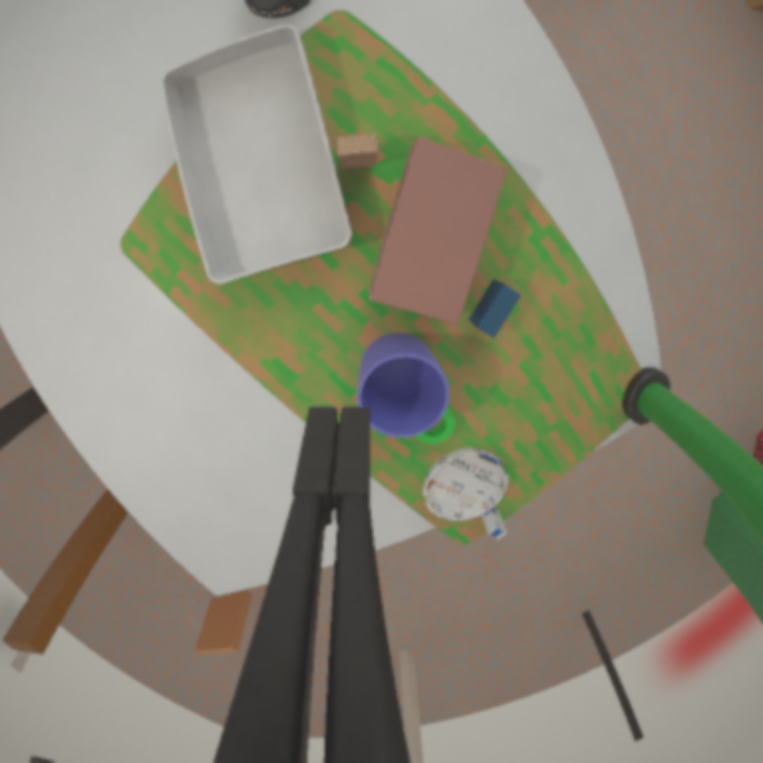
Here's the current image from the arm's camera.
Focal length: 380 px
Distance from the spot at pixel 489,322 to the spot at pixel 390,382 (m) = 0.139
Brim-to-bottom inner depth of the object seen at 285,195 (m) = 0.040
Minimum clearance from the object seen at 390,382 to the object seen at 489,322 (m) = 0.057
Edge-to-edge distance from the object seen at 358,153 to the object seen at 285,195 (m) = 0.007
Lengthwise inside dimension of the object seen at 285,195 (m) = 0.254
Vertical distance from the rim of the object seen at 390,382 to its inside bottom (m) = 0.080
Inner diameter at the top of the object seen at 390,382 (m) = 0.086
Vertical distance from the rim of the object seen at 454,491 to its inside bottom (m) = 0.017
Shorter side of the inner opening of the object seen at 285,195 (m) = 0.150
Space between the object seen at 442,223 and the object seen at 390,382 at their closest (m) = 0.036
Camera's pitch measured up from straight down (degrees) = 23
